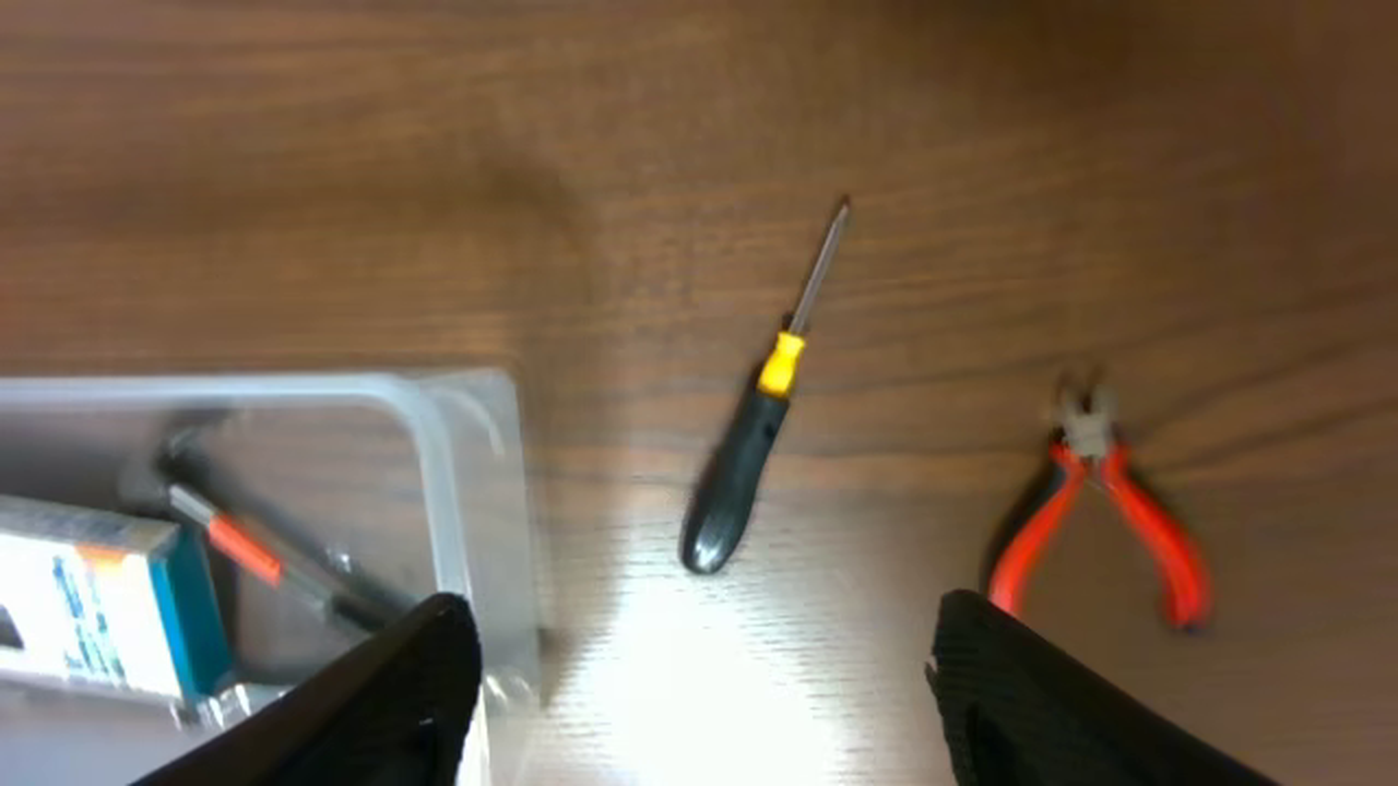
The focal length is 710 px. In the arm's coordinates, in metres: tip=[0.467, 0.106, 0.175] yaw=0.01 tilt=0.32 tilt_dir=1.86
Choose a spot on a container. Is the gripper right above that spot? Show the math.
Container: at (365, 461)
Going straight down, the gripper lands at: (736, 426)
Offset right in the image: about -0.156 m
Offset up in the image: about -0.021 m
Image right, in the arm's axes = (cos(yaw), sin(yaw)) = (cos(0.01), sin(0.01)) = (1.000, 0.010)
Image up, in the arm's axes = (-sin(yaw), cos(yaw)) = (-0.010, 1.000)
Move = offset right * image right + offset up * image up = -0.156 * (1.000, 0.010) + (-0.021) * (-0.010, 1.000) = (-0.156, -0.023) m
New position = tip + move = (0.467, 0.106) + (-0.156, -0.023) = (0.311, 0.083) m
Length of the move = sqrt((-0.156)^2 + (-0.023)^2) = 0.158 m
Lined up (within 0.02 m)? 0.158 >= 0.02, so no
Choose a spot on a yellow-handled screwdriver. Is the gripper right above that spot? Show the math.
Yellow-handled screwdriver: at (726, 494)
Going straight down, the gripper lands at: (736, 426)
Offset right in the image: about -0.004 m
Offset up in the image: about -0.026 m
Image right, in the arm's axes = (cos(yaw), sin(yaw)) = (cos(0.01), sin(0.01)) = (1.000, 0.010)
Image up, in the arm's axes = (-sin(yaw), cos(yaw)) = (-0.010, 1.000)
Move = offset right * image right + offset up * image up = -0.004 * (1.000, 0.010) + (-0.026) * (-0.010, 1.000) = (-0.004, -0.026) m
New position = tip + move = (0.467, 0.106) + (-0.004, -0.026) = (0.463, 0.080) m
Length of the move = sqrt((-0.004)^2 + (-0.026)^2) = 0.026 m
Lined up (within 0.02 m)? 0.026 >= 0.02, so no
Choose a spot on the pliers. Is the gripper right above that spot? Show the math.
Pliers: at (1084, 448)
Going straight down, the gripper lands at: (736, 426)
Offset right in the image: about 0.127 m
Offset up in the image: about -0.006 m
Image right, in the arm's axes = (cos(yaw), sin(yaw)) = (cos(0.01), sin(0.01)) = (1.000, 0.010)
Image up, in the arm's axes = (-sin(yaw), cos(yaw)) = (-0.010, 1.000)
Move = offset right * image right + offset up * image up = 0.127 * (1.000, 0.010) + (-0.006) * (-0.010, 1.000) = (0.127, -0.005) m
New position = tip + move = (0.467, 0.106) + (0.127, -0.005) = (0.594, 0.101) m
Length of the move = sqrt(0.127^2 + (-0.005)^2) = 0.127 m
Lined up (within 0.02 m)? 0.127 >= 0.02, so no
